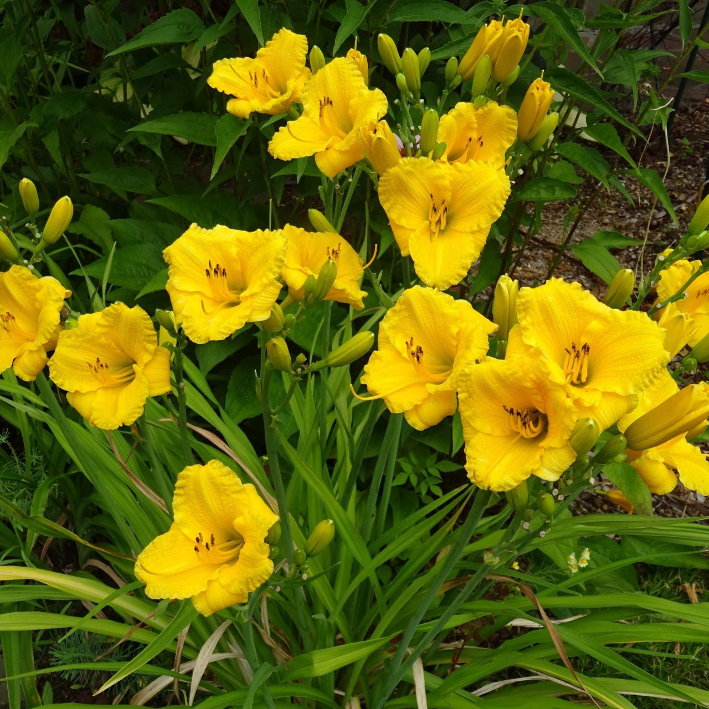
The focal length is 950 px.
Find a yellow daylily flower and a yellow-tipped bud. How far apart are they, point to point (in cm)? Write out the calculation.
Yellow daylily flower: pixel (589, 347), depth ≈ 68.7 cm
Yellow-tipped bud: pixel (505, 306), depth ≈ 72.8 cm
Offset in the image plane ≈ 6.3 cm
Depth offset = 72.8 − 68.7 = 4.1 cm
Total distance = √(offset in the image plane² + depth offset²) = √(6.3² + 4.1²) = 7.5 cm
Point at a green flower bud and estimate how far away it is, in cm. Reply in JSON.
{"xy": [58, 220], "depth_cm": 82.8}
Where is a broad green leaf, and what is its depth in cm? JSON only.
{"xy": [585, 93], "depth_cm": 99.7}
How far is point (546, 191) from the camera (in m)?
1.094
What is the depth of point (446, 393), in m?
0.718
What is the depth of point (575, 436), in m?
0.652
